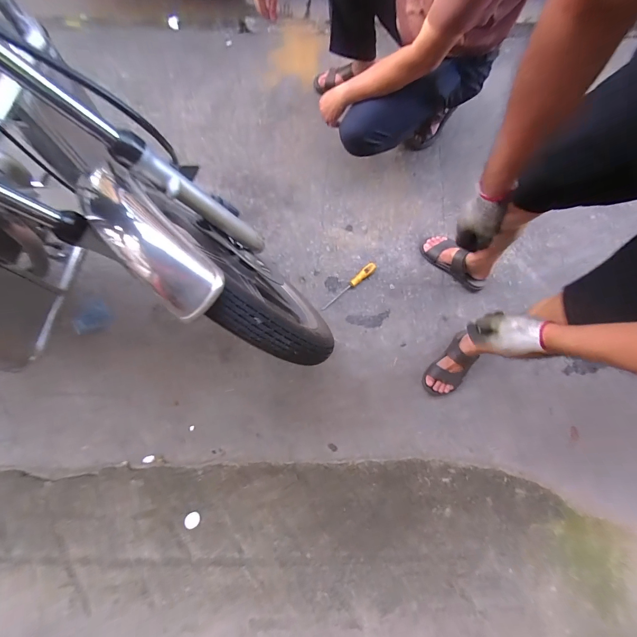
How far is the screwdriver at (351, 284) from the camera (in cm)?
115.0
